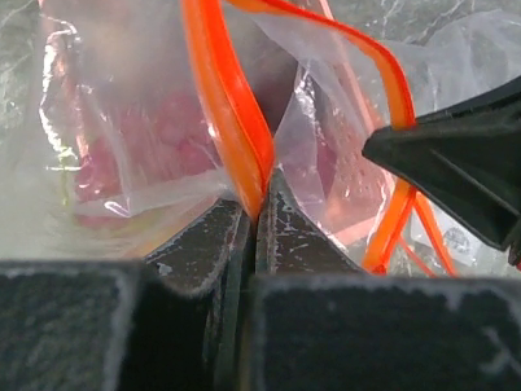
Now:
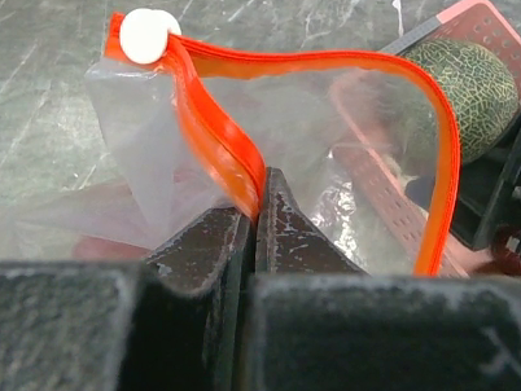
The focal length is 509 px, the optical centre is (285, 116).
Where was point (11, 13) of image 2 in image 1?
out of view
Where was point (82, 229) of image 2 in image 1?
out of view
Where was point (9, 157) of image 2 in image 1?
out of view
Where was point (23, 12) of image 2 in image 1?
out of view
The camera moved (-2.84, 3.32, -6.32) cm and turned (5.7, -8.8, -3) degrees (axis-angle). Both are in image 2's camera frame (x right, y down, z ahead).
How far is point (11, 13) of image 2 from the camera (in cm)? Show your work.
Same point in image 1: out of view, so can't triangulate
Depth by eye ≈ 47.6 cm
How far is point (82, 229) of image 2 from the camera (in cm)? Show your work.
Same point in image 1: out of view, so can't triangulate
Depth by eye ≈ 42.2 cm
